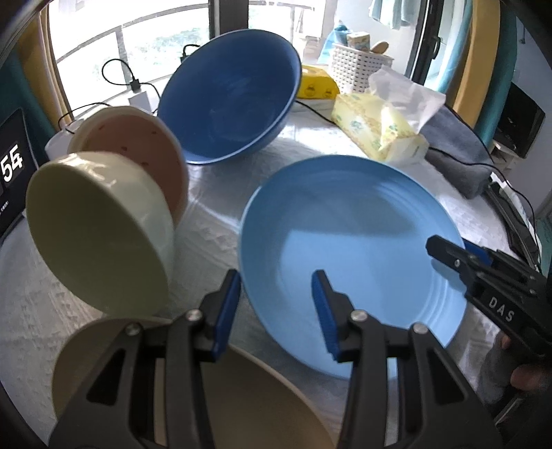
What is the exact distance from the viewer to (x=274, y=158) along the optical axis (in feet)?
0.768

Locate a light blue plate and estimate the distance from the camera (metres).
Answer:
(348, 242), 0.168 metres

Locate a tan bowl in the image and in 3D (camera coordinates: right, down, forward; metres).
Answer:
(242, 397), at (-0.019, 0.102, 0.092)

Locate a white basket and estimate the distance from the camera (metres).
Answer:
[359,69], 0.288 metres

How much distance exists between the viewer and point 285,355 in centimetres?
11.9

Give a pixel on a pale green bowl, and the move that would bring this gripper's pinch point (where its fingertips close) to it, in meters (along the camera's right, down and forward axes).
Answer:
(93, 235), offset (-0.148, -0.025, -0.004)

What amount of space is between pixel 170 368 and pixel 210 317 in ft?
0.096

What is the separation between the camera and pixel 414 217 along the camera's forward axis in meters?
0.176

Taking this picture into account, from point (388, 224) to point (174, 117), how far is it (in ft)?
0.843

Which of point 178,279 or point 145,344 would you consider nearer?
point 145,344

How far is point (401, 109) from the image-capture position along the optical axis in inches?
8.38

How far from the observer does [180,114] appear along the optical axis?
0.210m

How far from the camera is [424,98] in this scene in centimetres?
19.4

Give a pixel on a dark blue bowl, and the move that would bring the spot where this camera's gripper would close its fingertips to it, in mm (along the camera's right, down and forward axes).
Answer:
(231, 97), offset (-55, -198, 105)

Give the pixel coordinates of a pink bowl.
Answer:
[138,145]

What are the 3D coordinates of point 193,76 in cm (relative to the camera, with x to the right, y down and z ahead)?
(-10.0, -18.0, 20.0)

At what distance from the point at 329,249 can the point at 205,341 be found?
0.121 m

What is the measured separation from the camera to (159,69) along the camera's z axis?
122.5 centimetres

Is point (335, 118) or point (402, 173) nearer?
point (402, 173)

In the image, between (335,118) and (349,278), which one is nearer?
(349,278)

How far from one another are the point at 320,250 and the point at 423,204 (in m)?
0.119

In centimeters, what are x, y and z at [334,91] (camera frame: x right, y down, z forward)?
(9.9, -21.6, 28.8)

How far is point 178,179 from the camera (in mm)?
139
